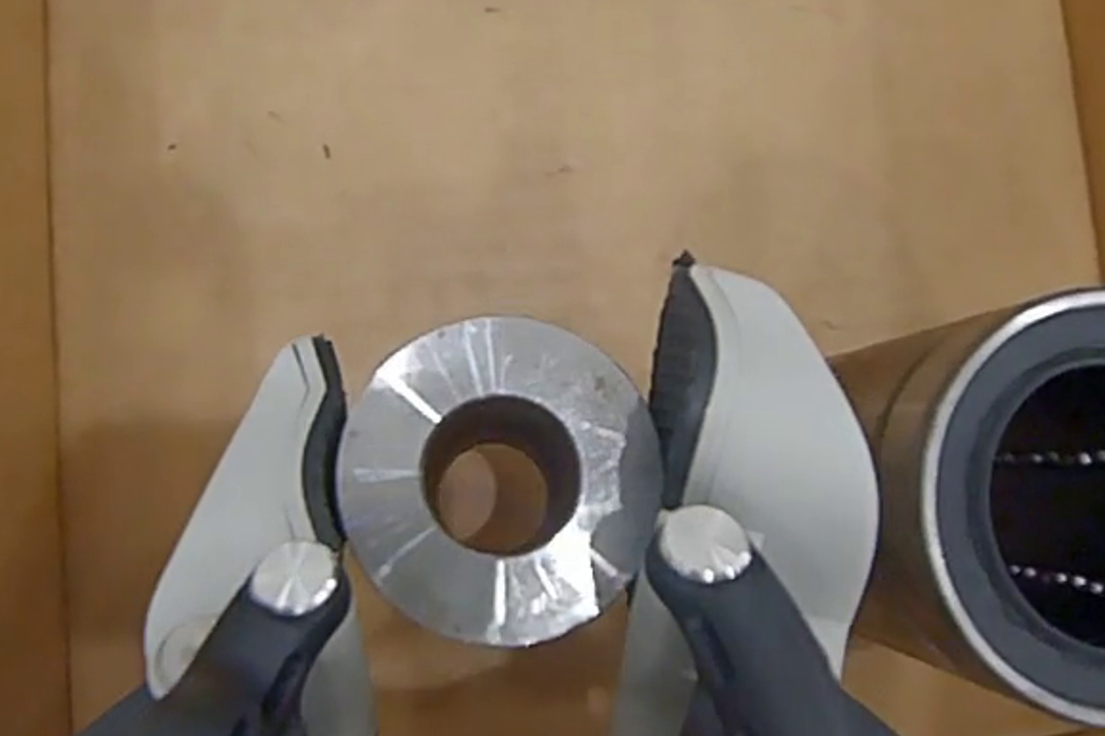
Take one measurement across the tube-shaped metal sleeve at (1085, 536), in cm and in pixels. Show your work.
True span ≈ 5.0 cm
Edges: (1062, 292), (1103, 726)
Apparent span = √((1103 - 1062)² + (726 - 292)²) = 436 px
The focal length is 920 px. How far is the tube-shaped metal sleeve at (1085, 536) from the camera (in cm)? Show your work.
Depth = focal length × true span / apparent span = 920 × 5.0 / 436 = 10.6 cm
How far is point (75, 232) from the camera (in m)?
0.164
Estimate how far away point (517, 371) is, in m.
0.115
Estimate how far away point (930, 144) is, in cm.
18.0
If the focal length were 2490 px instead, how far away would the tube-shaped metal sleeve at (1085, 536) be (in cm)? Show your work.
Depth = focal length × true span / apparent span = 2490 × 5.0 / 436 = 28.6 cm
